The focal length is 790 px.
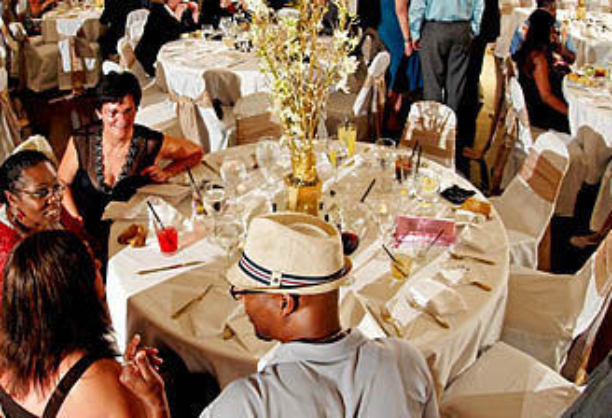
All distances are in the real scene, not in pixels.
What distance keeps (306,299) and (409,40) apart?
3.00 m

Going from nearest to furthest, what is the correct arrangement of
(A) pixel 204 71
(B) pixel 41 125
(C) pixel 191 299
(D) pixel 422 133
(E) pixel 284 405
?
(E) pixel 284 405 < (C) pixel 191 299 < (B) pixel 41 125 < (D) pixel 422 133 < (A) pixel 204 71

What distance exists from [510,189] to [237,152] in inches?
59.3

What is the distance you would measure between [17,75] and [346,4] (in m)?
1.84

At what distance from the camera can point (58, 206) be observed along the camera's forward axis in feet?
10.5

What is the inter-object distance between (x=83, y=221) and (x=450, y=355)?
1694mm

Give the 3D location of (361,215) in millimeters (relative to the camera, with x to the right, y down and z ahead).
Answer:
(238, 25, 3611)

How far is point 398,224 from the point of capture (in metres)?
3.55

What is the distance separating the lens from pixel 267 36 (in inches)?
129

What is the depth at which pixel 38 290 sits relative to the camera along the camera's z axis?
2.41m

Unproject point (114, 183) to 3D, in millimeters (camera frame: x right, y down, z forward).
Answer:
(-885, -117, 3594)

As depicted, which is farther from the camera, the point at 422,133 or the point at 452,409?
the point at 422,133

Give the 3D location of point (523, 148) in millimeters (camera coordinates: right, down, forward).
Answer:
(1408, -407, 5378)

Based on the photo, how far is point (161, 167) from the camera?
3770 millimetres

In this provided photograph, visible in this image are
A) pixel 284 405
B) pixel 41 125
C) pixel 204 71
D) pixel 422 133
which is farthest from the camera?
pixel 204 71

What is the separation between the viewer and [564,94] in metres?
5.10

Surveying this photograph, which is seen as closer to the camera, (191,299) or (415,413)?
(415,413)

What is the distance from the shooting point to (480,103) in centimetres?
561

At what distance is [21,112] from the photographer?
3577mm

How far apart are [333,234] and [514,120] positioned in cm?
352

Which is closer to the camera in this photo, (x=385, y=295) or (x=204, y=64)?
(x=385, y=295)

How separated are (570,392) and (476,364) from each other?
36 centimetres

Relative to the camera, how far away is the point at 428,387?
235cm
